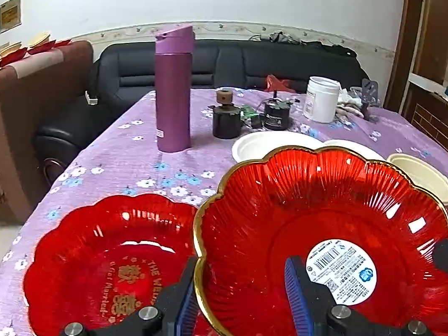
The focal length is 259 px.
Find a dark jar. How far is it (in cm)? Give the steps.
Location: (226, 117)
Endpoints: (212, 114), (241, 112)
Size in the image = √((241 - 212)² + (114 - 112)²) = 29 px
True size ≈ 5.7 cm
Depth = focal length × true size / size in the image = 259 × 5.7 / 29 = 50.9 cm
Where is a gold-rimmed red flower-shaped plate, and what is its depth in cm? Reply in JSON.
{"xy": [331, 214], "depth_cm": 16.7}
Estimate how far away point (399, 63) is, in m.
1.419
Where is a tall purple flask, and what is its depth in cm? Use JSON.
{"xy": [174, 87], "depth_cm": 39.3}
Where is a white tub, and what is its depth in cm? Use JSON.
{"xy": [322, 98], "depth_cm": 59.4}
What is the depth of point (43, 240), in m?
0.205
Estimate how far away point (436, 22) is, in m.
1.008
